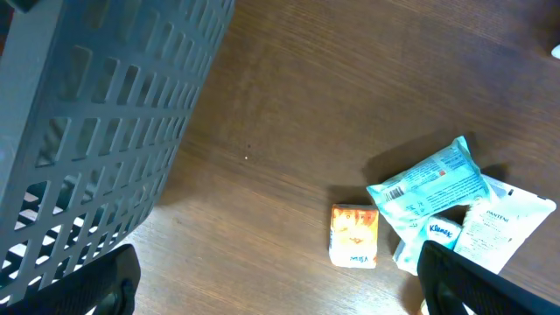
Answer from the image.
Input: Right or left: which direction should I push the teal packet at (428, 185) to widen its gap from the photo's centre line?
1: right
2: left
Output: 1
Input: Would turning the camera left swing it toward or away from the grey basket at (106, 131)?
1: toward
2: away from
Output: 1
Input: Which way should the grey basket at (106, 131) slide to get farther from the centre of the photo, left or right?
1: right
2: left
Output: 2
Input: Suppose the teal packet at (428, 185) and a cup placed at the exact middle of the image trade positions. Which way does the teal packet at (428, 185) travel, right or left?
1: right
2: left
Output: 2
